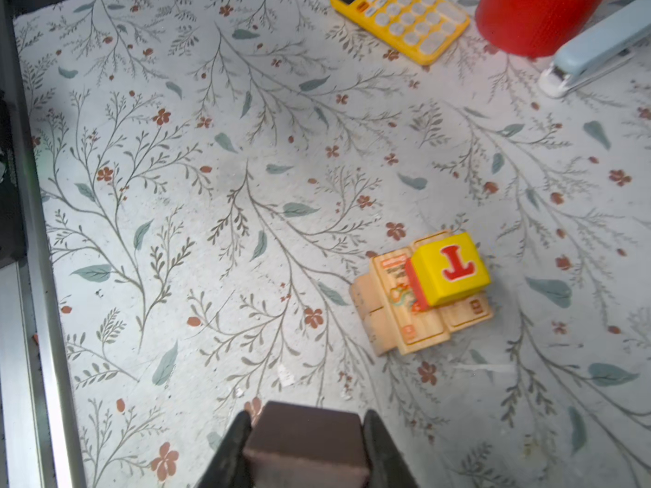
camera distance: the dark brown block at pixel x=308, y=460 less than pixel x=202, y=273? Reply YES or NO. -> YES
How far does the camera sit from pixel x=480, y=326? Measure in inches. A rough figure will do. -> 9 in
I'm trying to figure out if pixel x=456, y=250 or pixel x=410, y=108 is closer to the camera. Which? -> pixel x=456, y=250
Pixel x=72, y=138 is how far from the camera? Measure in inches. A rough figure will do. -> 12 in
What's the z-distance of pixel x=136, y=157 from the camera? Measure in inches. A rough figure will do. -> 12 in
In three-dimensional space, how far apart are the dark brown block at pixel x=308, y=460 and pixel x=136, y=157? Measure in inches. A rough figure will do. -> 12 in
